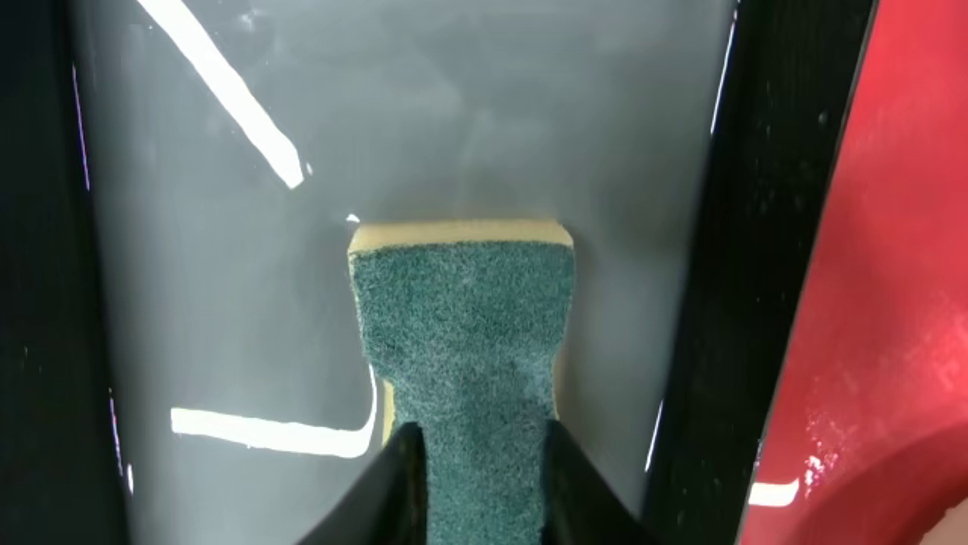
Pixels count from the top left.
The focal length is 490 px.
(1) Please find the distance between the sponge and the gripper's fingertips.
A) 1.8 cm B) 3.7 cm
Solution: B
